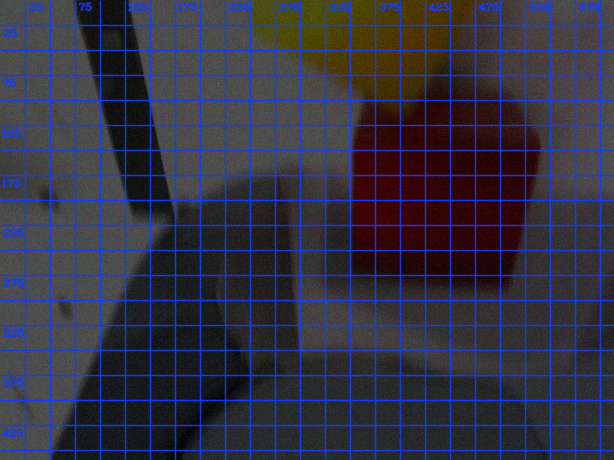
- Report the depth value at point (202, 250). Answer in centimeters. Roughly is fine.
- The depth is 9 cm.
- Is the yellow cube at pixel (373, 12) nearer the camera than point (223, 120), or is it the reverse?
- I'd say the yellow cube at pixel (373, 12).
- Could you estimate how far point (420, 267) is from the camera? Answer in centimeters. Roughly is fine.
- Approximately 12 cm.
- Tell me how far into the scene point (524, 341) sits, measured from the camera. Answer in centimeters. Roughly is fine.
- Close to 17 cm.
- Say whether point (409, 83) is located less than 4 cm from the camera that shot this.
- No.
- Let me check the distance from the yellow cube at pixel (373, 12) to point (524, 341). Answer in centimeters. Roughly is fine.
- It comes to 14 cm.
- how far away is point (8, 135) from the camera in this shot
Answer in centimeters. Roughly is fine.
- Around 17 cm.
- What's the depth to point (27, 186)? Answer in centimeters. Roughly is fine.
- 18 cm or so.
